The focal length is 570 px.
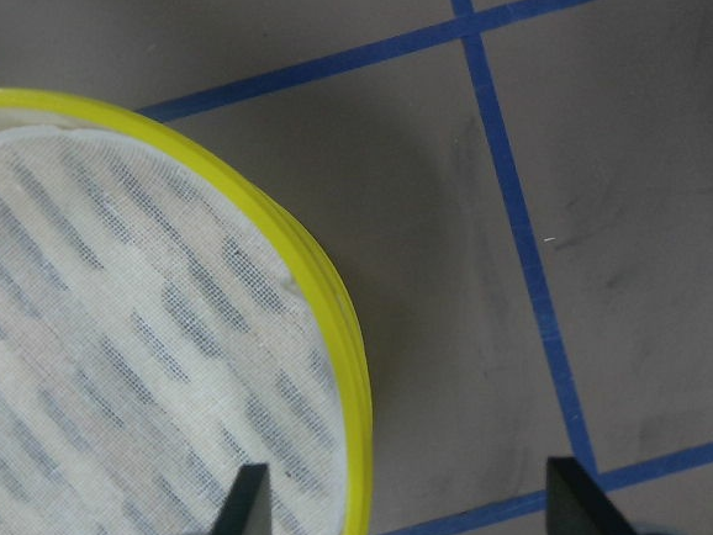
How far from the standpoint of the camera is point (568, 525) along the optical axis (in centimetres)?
13.3

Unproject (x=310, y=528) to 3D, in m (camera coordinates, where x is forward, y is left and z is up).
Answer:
(0.197, 0.016, -0.090)

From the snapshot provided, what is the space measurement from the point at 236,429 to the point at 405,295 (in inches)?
4.50

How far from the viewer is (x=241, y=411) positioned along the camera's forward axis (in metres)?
0.20

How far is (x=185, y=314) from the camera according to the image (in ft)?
0.65

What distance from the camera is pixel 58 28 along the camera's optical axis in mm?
285

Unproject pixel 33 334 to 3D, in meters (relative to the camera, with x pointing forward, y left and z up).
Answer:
(0.201, 0.113, -0.024)

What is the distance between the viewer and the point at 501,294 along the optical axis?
28.1cm

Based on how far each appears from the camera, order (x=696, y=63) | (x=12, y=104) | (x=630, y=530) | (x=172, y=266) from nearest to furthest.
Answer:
(x=630, y=530), (x=12, y=104), (x=172, y=266), (x=696, y=63)

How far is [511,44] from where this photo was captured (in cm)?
28.0

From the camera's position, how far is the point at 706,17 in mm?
278

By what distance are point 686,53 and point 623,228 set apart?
9.2cm

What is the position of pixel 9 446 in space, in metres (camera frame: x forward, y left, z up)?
(0.201, 0.122, -0.063)

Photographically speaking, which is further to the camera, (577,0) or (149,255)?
(577,0)

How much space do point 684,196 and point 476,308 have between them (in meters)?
0.12

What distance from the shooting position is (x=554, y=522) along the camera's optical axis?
14.5 cm

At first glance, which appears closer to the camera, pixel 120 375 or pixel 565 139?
pixel 120 375

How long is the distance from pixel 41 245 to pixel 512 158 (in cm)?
20.9

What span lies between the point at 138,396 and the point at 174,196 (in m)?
0.07

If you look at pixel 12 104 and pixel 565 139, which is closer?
pixel 12 104

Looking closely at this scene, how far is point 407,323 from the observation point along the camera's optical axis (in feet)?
0.93

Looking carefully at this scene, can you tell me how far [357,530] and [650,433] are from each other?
180 mm

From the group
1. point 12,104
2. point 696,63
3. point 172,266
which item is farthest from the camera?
point 696,63
